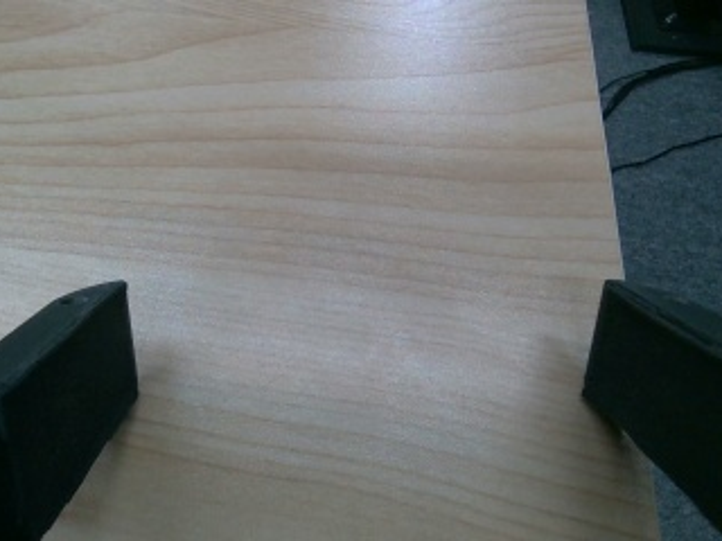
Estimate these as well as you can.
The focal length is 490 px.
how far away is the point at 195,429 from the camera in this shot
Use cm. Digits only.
10
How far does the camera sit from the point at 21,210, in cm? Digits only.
12
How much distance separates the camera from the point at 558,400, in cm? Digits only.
11
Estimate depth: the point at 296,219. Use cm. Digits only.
12
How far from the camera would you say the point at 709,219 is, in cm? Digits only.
89
